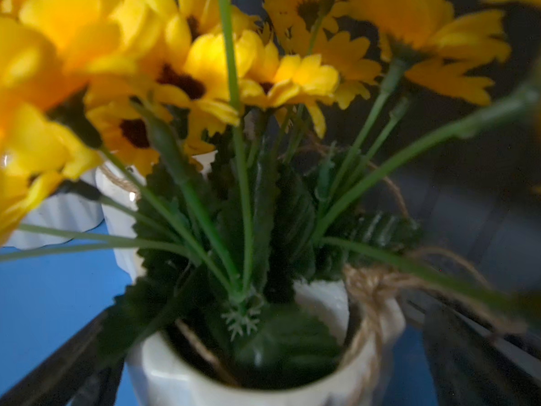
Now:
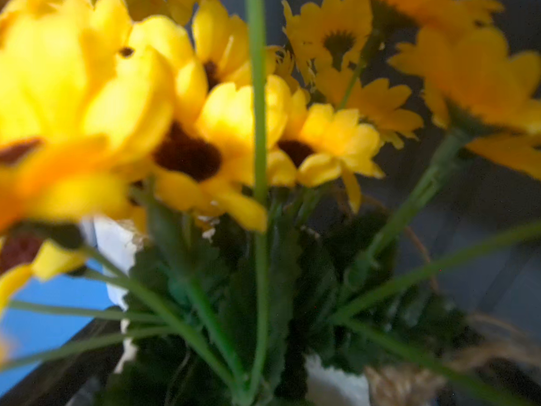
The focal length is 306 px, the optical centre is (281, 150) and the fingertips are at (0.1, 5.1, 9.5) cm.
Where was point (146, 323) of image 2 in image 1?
[153, 238]
